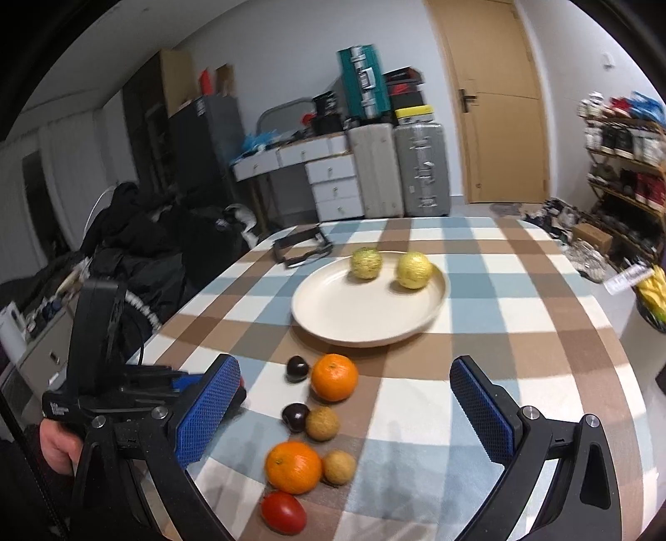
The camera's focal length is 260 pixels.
(1) does the plate at (333, 316) exceed 500 millimeters in distance from the camera
Write 1 for yes and 0 for no.
Solution: 0
(2) How far into the scene is the spot at pixel (431, 98), counting from the camera (millimetres)?
Solution: 1767 millimeters
(3) How much distance separates the camera from the spot at pixel (183, 216) (millimetres)?
Solution: 835 millimeters
(4) I want the depth gap: how far behind the spot at pixel (398, 359) is the spot at pixel (227, 170) (millimetres)?
Solution: 1761 millimeters
(5) How far is the spot at pixel (436, 327) from where the picture was taken (millimetres)?
Solution: 280 millimeters
(6) How far would I have to move to get from the spot at pixel (227, 170) to the plate at (333, 316) in a straight line (millimetres)?
Solution: 2293 millimeters
